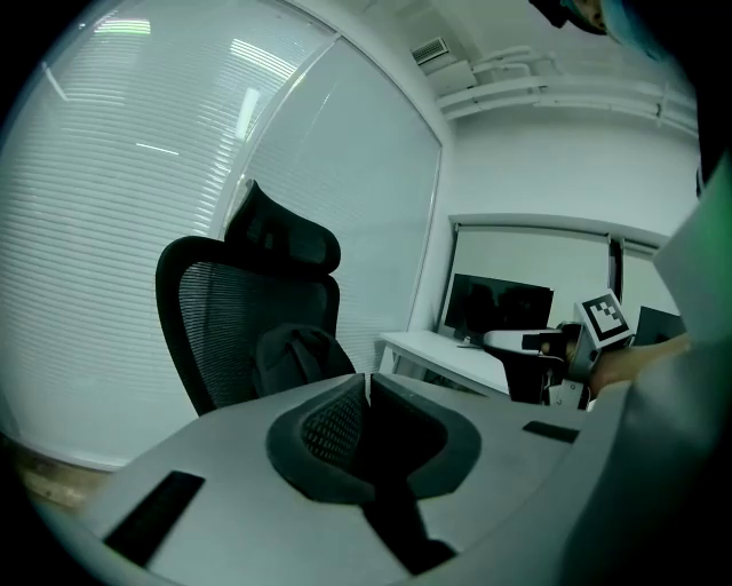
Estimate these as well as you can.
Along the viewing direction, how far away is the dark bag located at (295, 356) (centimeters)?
28.9 centimeters

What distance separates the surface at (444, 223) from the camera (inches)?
57.4 inches

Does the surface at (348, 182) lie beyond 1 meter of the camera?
no

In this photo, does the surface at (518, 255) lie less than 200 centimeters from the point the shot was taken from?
yes

